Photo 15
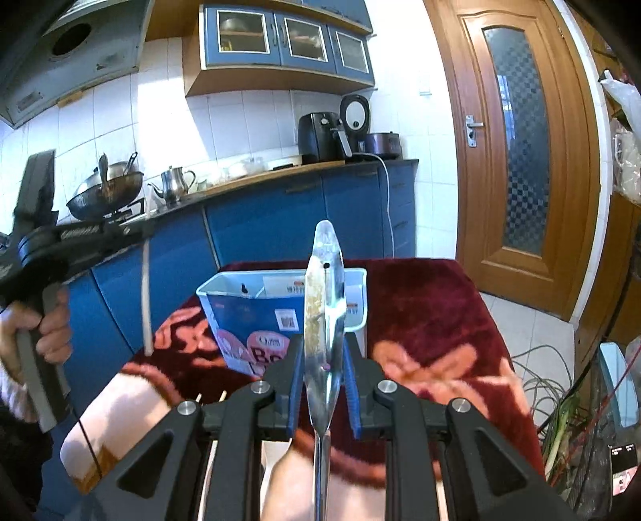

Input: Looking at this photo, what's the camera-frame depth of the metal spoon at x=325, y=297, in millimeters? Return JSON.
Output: {"estimate_mm": 121}
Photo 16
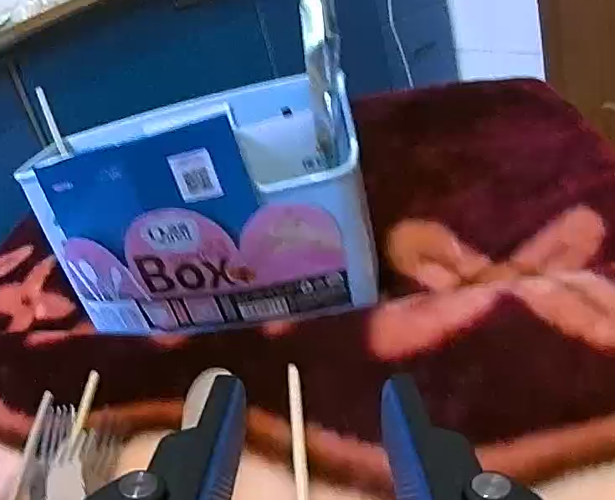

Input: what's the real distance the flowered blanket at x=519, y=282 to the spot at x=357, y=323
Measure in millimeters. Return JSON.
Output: {"estimate_mm": 87}
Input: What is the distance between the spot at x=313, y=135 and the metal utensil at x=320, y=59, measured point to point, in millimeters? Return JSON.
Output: {"estimate_mm": 45}
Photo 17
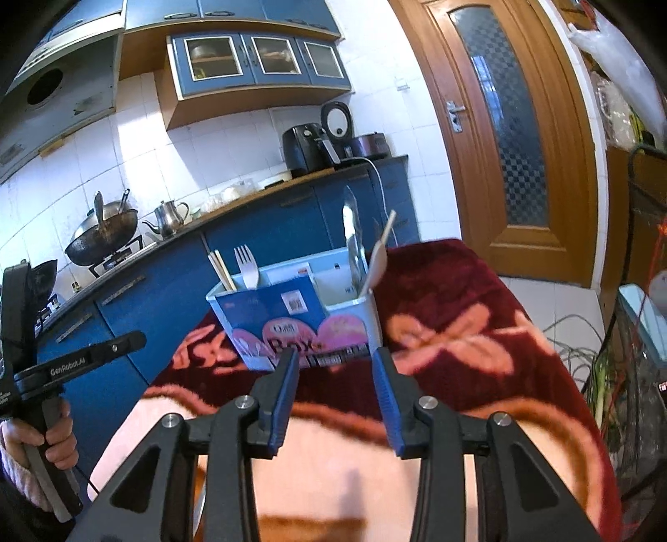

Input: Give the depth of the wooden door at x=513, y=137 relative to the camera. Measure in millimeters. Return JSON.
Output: {"estimate_mm": 878}
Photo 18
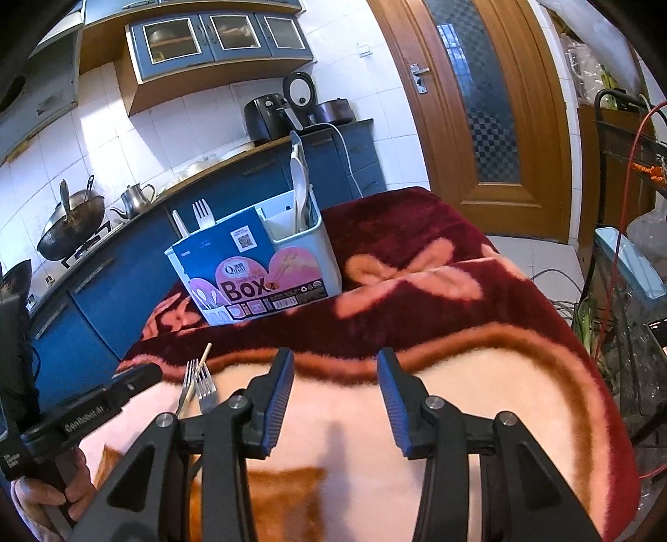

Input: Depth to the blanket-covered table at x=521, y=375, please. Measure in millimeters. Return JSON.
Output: {"estimate_mm": 128}
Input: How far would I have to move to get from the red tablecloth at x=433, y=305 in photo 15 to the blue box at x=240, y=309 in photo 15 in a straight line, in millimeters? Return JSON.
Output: {"estimate_mm": 283}
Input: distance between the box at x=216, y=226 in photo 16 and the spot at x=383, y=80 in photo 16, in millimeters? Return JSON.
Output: {"estimate_mm": 1111}
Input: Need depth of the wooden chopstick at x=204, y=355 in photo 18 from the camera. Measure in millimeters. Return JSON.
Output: {"estimate_mm": 251}
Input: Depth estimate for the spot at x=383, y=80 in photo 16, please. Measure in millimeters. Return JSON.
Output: {"estimate_mm": 1249}
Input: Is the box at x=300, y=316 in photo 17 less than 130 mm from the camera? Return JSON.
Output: {"estimate": false}
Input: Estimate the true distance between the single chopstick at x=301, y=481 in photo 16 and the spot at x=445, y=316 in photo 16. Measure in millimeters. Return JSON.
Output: {"estimate_mm": 108}
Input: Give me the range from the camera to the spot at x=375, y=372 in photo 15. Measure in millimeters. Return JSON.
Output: {"estimate_mm": 90}
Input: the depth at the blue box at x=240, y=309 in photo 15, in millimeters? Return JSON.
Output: {"estimate_mm": 237}
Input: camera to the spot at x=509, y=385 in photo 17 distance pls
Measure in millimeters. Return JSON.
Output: {"estimate_mm": 181}
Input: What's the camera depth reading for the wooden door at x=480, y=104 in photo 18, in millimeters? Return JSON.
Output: {"estimate_mm": 873}
